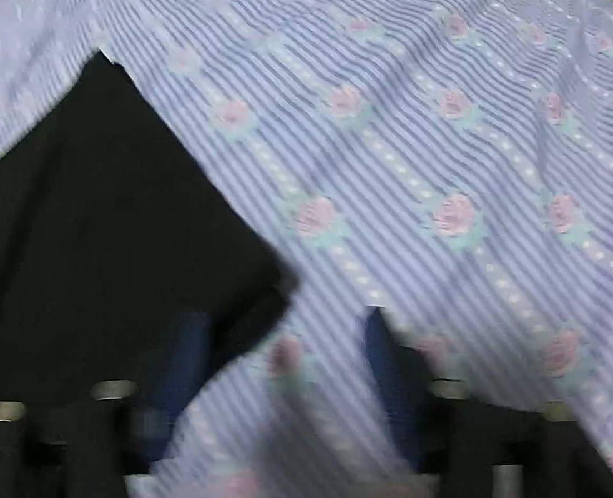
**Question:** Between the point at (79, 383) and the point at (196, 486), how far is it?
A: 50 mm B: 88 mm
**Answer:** B

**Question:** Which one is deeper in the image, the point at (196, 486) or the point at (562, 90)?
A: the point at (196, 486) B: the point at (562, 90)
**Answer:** B

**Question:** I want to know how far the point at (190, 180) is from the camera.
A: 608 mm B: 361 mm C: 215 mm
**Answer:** C

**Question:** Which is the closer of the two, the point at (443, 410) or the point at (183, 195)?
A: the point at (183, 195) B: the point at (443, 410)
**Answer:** B

